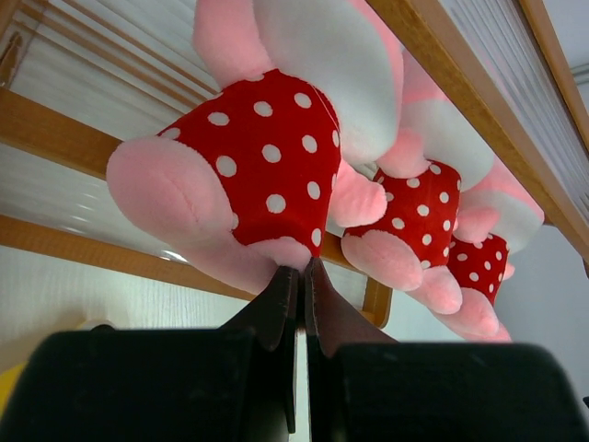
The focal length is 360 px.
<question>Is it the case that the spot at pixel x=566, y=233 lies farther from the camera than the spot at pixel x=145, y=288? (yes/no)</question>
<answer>No.</answer>
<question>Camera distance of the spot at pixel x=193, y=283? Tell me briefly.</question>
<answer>Close to 34.1 centimetres.</answer>
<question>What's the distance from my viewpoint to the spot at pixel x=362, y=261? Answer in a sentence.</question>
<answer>Its depth is about 24.5 centimetres.</answer>
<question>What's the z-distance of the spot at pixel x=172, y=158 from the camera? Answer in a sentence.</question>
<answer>That's 12.3 centimetres.</answer>
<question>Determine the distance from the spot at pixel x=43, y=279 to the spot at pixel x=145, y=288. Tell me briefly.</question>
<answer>About 7.9 centimetres.</answer>
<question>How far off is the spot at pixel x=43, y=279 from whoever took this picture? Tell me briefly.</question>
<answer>Roughly 27.5 centimetres.</answer>
